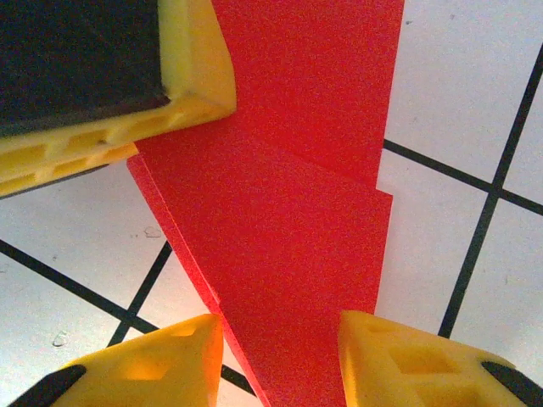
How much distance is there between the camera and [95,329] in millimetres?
117

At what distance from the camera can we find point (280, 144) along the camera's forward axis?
0.372ft

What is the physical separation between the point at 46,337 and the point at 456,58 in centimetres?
19.1

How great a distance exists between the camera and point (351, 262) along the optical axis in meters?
0.111

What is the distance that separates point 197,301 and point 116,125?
8.1cm

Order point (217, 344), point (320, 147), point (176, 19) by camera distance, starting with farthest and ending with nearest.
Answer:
point (320, 147)
point (217, 344)
point (176, 19)

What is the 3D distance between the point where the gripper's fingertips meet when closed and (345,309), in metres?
0.028

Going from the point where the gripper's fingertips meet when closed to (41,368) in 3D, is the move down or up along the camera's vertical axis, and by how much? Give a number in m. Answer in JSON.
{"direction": "down", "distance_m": 0.021}

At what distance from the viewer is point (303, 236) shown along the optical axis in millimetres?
110

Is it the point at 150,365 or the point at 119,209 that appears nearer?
the point at 150,365

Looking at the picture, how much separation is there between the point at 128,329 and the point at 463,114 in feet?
0.492

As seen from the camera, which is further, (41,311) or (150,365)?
(41,311)

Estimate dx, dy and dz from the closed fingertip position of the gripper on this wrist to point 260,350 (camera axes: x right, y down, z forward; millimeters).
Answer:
(-5, 11, 14)

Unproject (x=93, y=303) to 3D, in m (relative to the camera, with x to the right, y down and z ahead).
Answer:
(-0.064, 0.035, 0.119)

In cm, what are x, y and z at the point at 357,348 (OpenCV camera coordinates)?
(1.9, 3.1, 7.2)

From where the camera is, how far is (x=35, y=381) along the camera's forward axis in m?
0.114

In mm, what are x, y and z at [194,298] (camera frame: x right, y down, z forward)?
(-27, 32, 118)

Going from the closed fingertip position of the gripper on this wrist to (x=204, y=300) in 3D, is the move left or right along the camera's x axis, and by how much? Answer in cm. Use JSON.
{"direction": "left", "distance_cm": 2.5}

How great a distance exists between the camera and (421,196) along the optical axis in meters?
0.124

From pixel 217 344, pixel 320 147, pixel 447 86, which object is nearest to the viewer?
pixel 217 344

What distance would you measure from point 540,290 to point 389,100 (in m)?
0.087

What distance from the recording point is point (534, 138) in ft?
0.420

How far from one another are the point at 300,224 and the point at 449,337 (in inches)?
2.50

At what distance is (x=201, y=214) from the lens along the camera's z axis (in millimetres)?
108

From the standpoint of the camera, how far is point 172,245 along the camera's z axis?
121mm

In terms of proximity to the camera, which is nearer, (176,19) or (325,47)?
(176,19)

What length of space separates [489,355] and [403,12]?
139 millimetres
